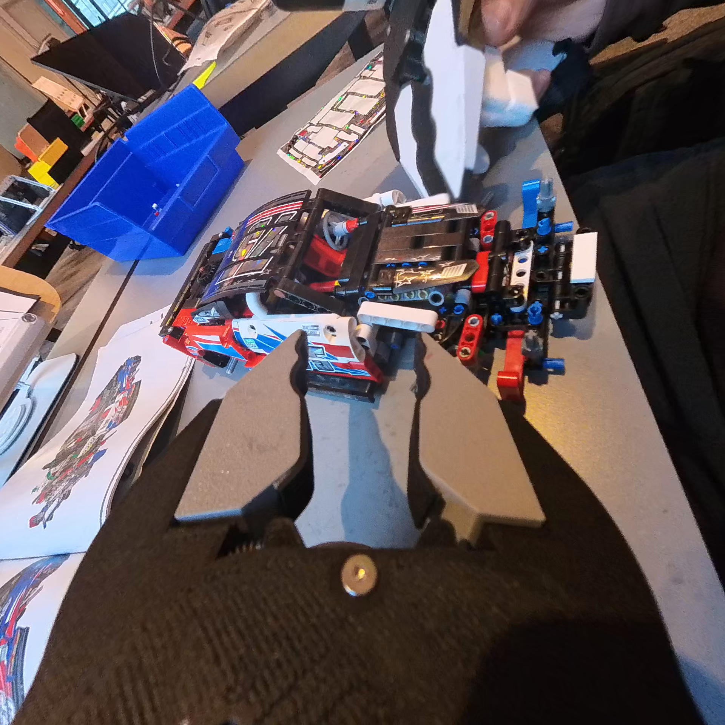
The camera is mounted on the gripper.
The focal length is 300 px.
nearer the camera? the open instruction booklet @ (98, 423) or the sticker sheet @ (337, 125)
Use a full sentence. When the open instruction booklet @ (98, 423) and the sticker sheet @ (337, 125) are compared by distance to the camera, the closer is the open instruction booklet.
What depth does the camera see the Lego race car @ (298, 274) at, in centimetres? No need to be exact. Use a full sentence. The range from the camera to the Lego race car @ (298, 274) is 17cm.
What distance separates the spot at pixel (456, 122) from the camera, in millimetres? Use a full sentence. The camera sees the spot at pixel (456, 122) at a depth of 148mm.
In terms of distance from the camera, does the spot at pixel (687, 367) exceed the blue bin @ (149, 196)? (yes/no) No.
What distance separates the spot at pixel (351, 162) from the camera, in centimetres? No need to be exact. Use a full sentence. In this image, the depth of the spot at pixel (351, 162) is roughly 32cm.
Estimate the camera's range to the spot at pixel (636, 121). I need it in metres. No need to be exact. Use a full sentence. The z-distance from the camera to the spot at pixel (636, 121) is 0.51m.
